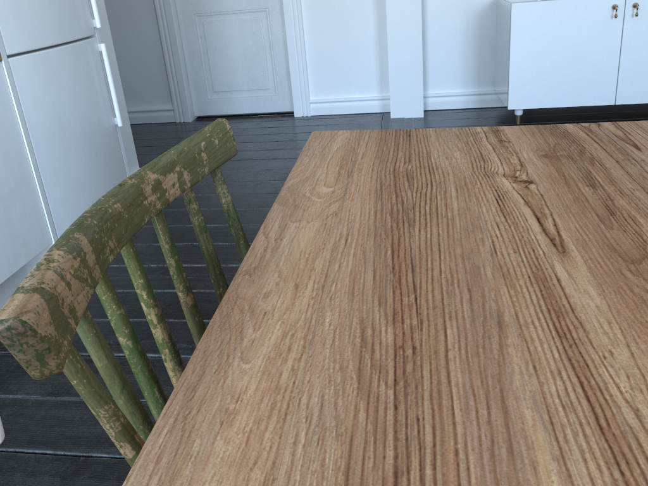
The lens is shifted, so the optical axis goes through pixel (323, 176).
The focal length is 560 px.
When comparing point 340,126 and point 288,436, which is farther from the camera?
point 340,126

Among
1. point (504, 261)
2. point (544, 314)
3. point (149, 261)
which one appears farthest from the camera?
point (149, 261)

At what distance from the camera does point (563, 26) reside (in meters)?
3.13

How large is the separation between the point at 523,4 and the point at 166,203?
2976mm

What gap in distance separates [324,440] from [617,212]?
1.50 ft

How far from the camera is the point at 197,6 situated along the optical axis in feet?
13.0

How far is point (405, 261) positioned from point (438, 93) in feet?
11.4

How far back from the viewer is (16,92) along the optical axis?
188 centimetres

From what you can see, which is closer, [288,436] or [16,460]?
[288,436]

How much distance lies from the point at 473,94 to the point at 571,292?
3525 millimetres

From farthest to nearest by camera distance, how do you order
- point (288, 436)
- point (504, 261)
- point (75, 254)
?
point (504, 261) → point (75, 254) → point (288, 436)

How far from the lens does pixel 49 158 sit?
2029mm

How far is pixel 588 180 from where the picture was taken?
740 millimetres

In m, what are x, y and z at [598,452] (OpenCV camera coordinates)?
(0.17, 0.17, 0.34)

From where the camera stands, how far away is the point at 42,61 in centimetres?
199

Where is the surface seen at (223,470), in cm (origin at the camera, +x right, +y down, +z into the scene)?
(-6, 18, 35)

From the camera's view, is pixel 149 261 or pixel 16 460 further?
pixel 149 261

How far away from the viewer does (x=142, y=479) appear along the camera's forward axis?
0.34 m

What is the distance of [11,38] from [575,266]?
1.92 m

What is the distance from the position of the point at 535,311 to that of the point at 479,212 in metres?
0.21

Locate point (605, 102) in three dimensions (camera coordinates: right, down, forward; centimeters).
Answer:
(164, -43, 325)

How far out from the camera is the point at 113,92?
7.95 feet

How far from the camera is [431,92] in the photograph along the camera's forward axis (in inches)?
154
